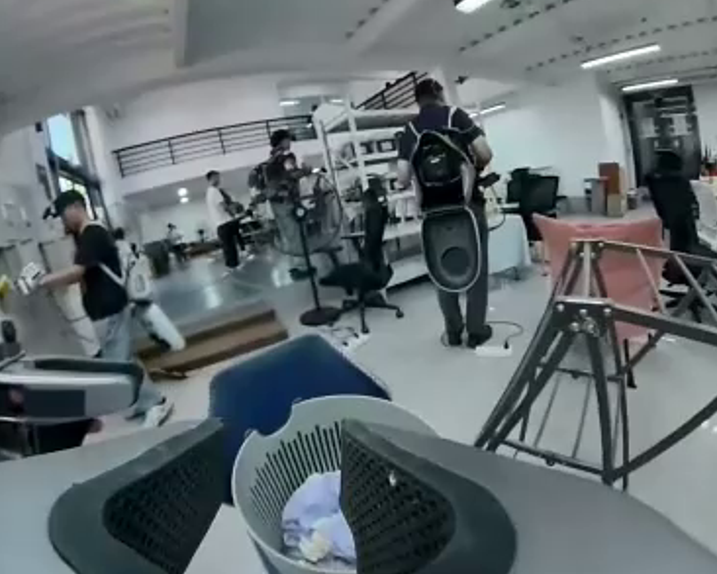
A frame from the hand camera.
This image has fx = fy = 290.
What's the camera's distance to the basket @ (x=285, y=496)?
About 50.8cm

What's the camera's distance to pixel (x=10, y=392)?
About 9.1cm

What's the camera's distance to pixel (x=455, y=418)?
About 145.0cm

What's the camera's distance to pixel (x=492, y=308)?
About 248.2cm

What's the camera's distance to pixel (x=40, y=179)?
About 201.1cm

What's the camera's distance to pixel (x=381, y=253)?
About 242.1cm

